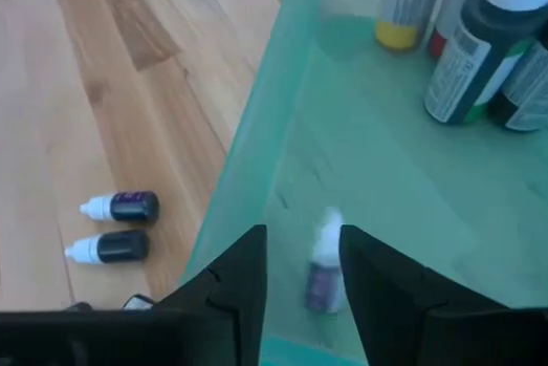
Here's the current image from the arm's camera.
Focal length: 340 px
Viewing the camera frame through a mirror by mistake, on which side of the gripper would the dark bottle located at x=127, y=207 seem to be, left or right?
a) left b) right
b
Which side of the dark bottle located at x=127, y=207, left or right as the camera sees it, would you poke so that it slides closer to the white cap located at x=513, y=3?
a) left b) right
a
If this photo were flipped upside down, would the white cap located at x=513, y=3 appear below the dark bottle located at x=127, y=207?
a) no b) yes
b
Which way, left or right, is the correct direction to pan the camera to centre the green tray located at x=476, y=194?
a) right b) left
a
Suppose we store range-from-camera for the dark bottle located at x=127, y=207 and the white cap located at x=513, y=3. Which gets the maximum of the two ranges, the white cap located at x=513, y=3 or the dark bottle located at x=127, y=207?
a) the white cap b) the dark bottle
b
If you stood in front of the camera facing into its lens, which hand would be on the side of the green tray located at x=476, y=194: right or left?
a) left b) right
a
